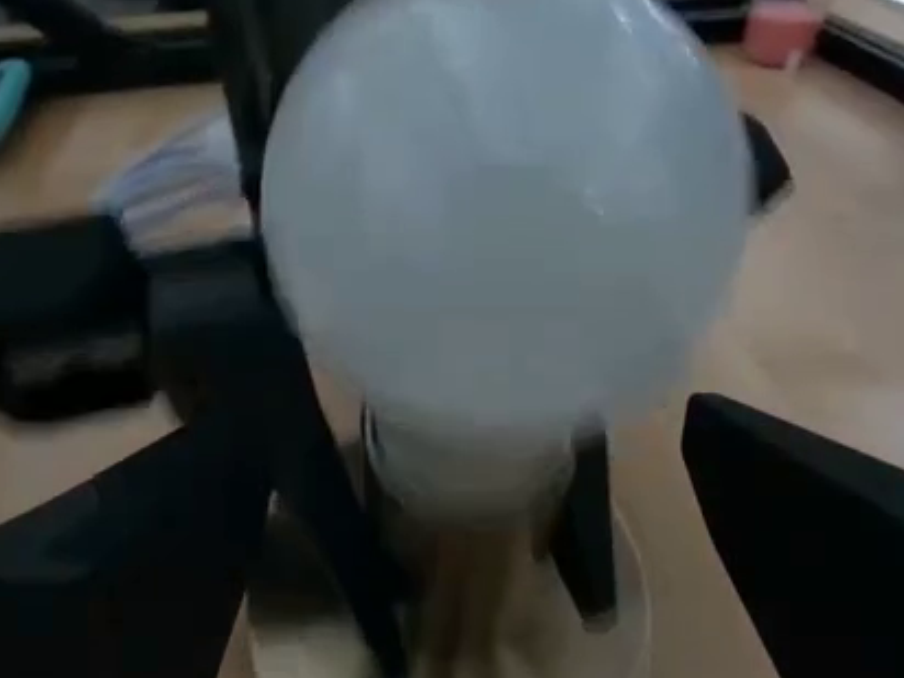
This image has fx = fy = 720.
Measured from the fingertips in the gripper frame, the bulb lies 0.1cm right, 4.2cm up and 1.8cm back.
